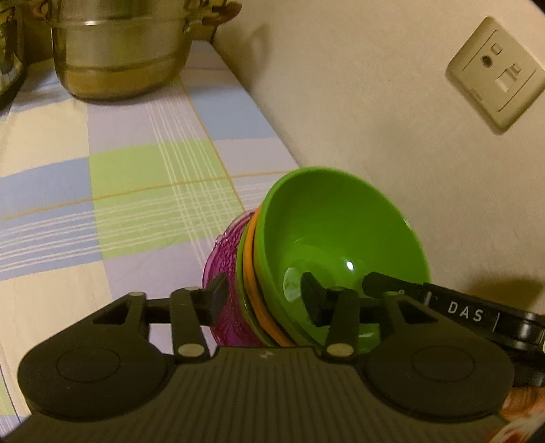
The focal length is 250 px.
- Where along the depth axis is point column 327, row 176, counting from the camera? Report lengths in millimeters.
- 184 mm
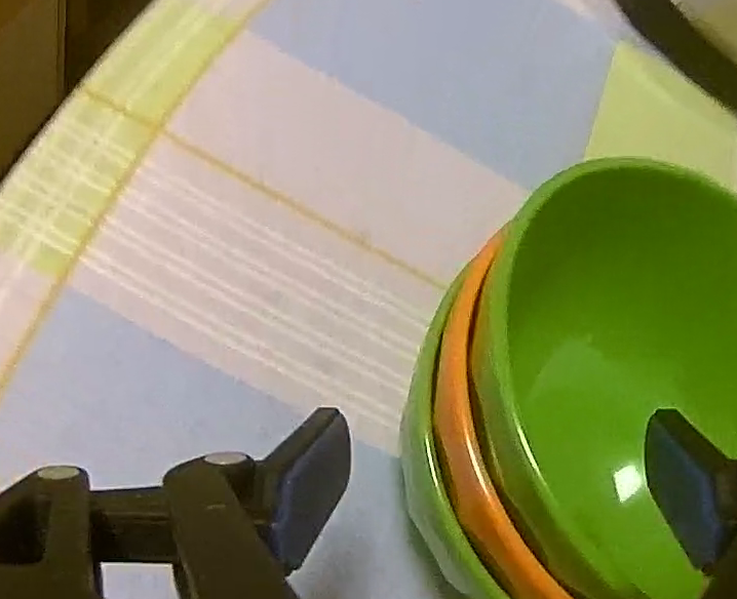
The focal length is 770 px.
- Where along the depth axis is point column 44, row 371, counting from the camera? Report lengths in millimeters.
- 251 mm
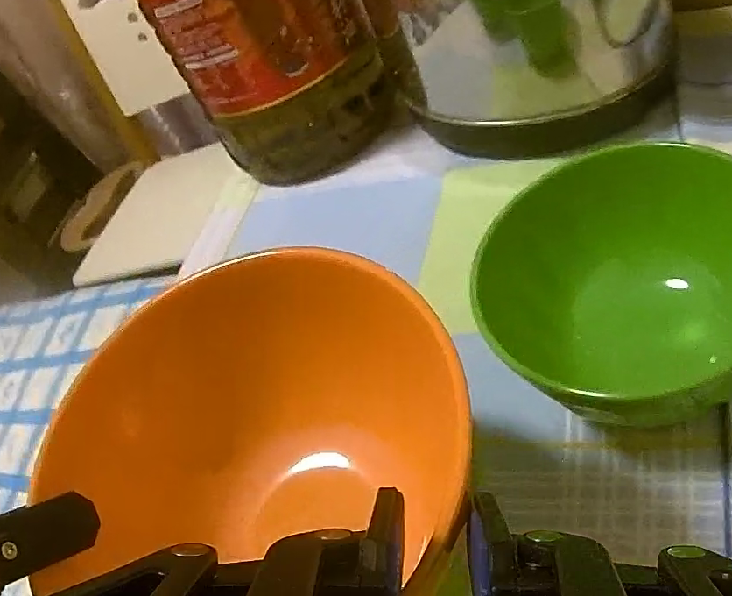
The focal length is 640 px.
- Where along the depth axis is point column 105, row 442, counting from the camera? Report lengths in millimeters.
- 202 mm
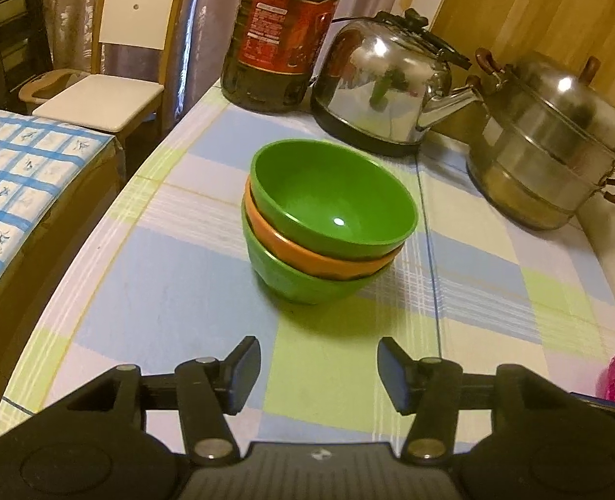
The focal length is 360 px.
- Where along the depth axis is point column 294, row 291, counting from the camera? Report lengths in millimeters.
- 321 mm
